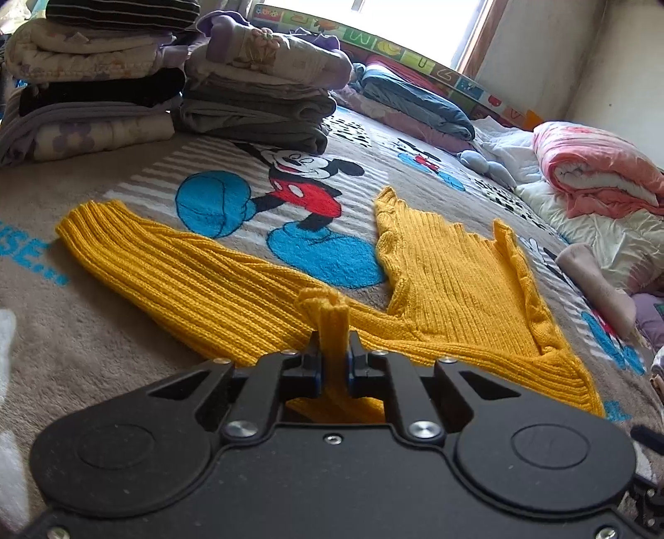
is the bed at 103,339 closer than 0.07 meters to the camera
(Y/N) N
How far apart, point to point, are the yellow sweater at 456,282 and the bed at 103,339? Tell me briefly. Straight-line distance, the yellow sweater at 456,282 to the bed at 103,339: 290 millimeters.
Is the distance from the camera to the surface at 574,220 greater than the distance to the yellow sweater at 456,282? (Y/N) Y
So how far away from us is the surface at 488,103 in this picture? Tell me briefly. The camera sees the surface at 488,103 at a depth of 1486 millimeters.
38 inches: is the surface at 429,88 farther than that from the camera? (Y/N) Y
